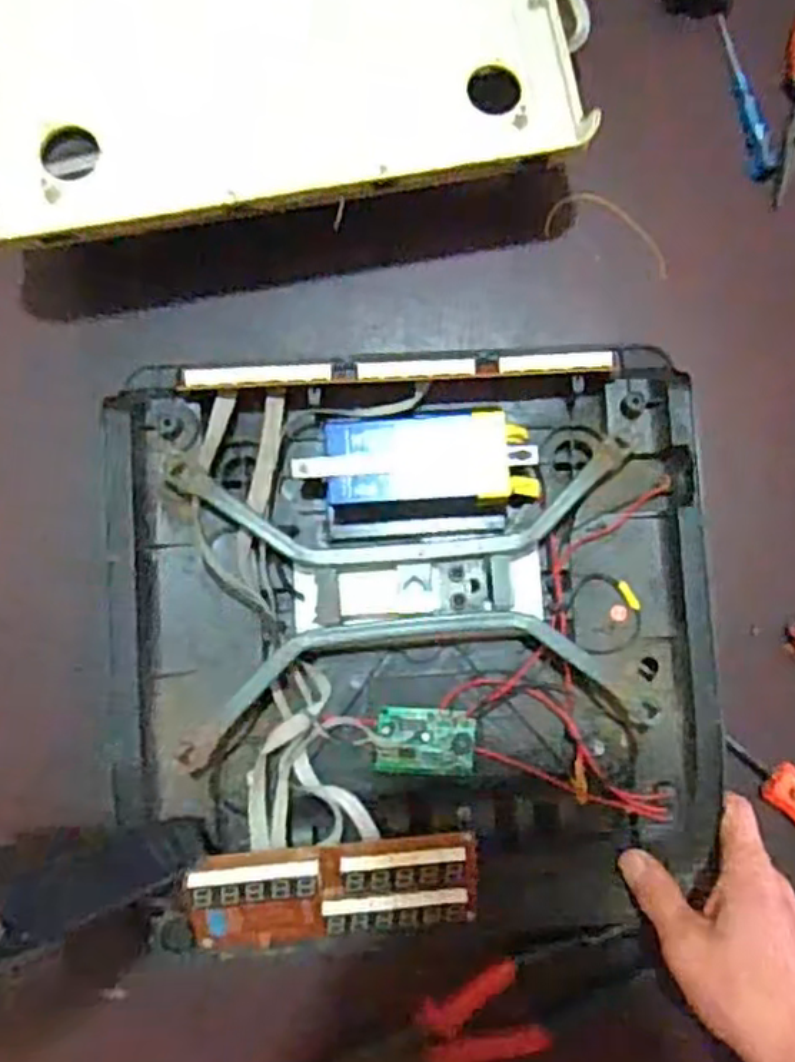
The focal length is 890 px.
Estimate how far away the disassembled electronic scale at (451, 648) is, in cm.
50.6
